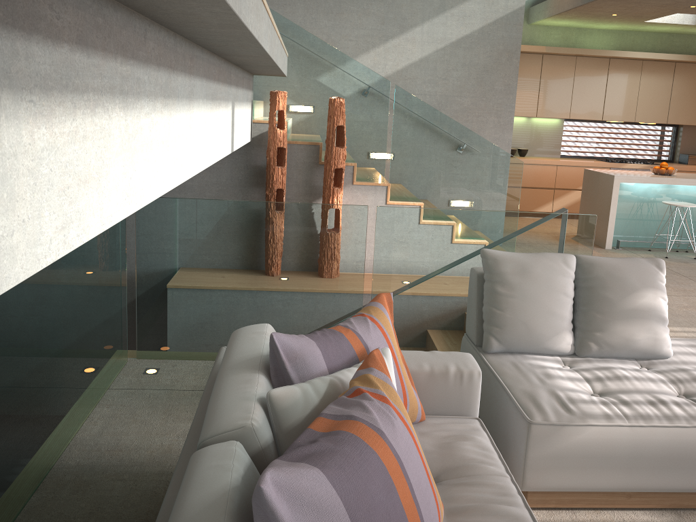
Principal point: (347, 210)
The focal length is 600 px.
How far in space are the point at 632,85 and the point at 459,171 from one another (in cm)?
515

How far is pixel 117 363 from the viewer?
3339 mm

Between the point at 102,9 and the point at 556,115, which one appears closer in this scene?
the point at 102,9

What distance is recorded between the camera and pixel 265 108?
545 cm

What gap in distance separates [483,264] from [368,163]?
276cm

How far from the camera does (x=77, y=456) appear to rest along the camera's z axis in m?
2.58

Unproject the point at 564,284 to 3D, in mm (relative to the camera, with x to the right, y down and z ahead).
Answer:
(1058, 361, 2935)

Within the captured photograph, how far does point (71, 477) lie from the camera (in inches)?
96.1

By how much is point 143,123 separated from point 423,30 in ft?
17.7

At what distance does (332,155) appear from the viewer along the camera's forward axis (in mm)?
5277

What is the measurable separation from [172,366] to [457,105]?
4.59m

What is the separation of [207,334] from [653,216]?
6.06m

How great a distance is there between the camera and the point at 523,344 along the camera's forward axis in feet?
9.52

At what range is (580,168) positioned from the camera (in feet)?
30.2

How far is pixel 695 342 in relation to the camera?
324 cm

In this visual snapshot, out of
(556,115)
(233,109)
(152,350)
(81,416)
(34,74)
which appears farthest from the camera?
(556,115)

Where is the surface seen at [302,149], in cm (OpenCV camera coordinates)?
(-42, -56, 544)

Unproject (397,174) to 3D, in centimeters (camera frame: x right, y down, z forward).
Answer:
(47, -34, 563)

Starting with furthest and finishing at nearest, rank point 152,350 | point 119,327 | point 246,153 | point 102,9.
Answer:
point 246,153
point 152,350
point 119,327
point 102,9

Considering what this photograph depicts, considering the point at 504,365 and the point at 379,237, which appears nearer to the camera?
the point at 504,365

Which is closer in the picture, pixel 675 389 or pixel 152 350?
pixel 675 389

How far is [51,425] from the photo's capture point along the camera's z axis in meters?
2.47

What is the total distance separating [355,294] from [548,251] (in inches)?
47.1
